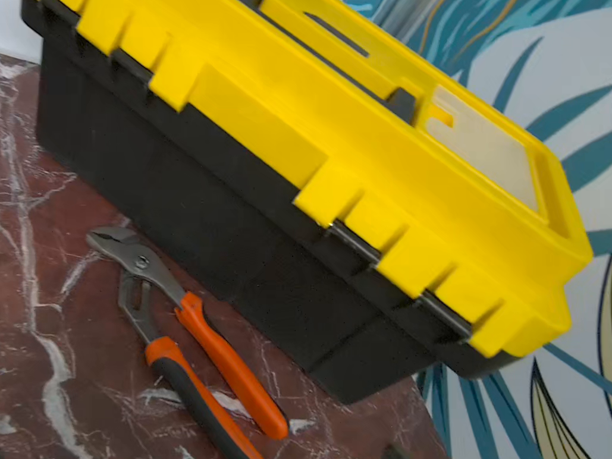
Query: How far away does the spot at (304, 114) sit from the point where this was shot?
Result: 21.8cm
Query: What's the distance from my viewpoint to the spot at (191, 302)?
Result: 27.8cm
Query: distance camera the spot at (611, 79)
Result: 36.8cm
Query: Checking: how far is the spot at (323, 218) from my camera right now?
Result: 22.2cm
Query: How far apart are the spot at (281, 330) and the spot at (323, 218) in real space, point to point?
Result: 11.6cm
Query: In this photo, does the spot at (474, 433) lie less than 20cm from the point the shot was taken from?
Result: no
